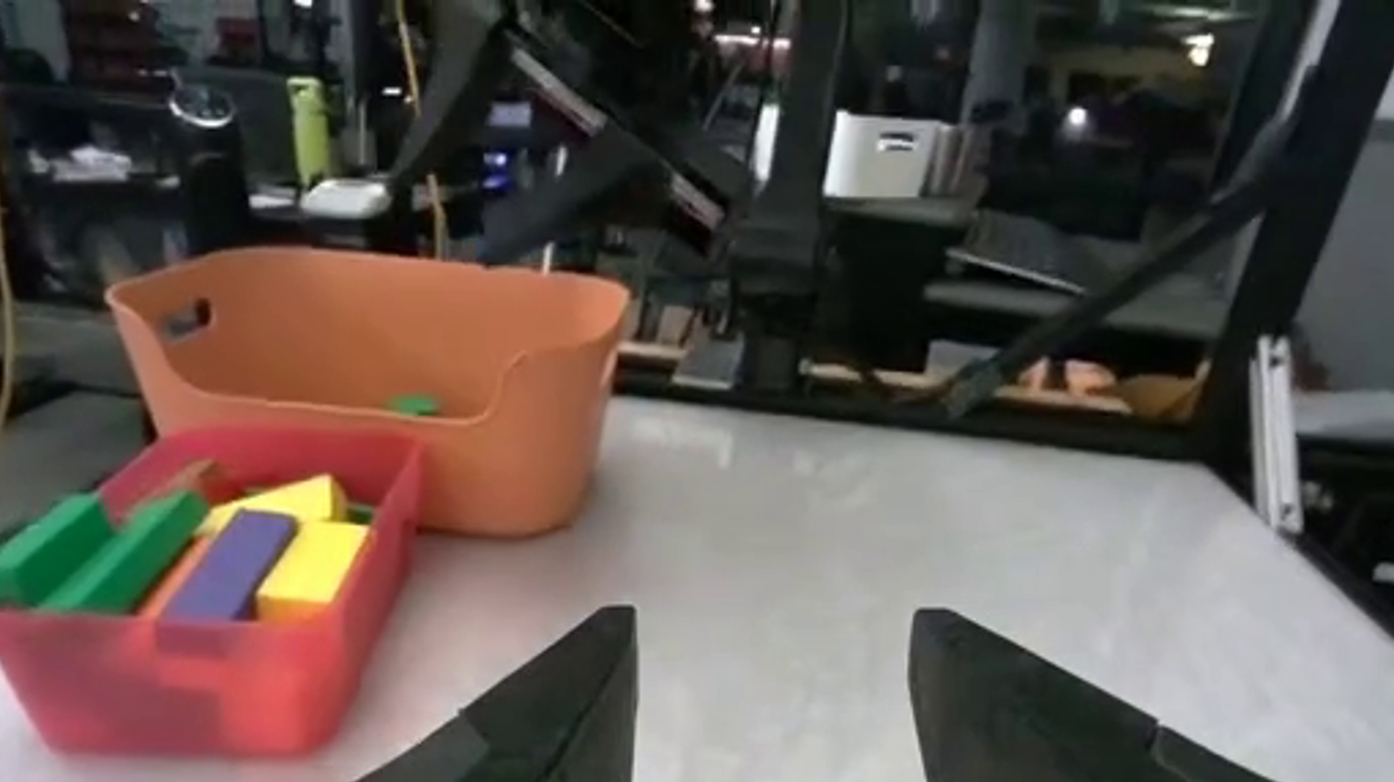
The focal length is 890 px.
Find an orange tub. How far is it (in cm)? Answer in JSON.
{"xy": [282, 337], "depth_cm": 61.3}
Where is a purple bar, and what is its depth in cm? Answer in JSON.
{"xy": [214, 597], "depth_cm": 31.7}
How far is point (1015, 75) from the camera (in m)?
3.152
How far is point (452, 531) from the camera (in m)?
0.505
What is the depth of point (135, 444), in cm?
258.4
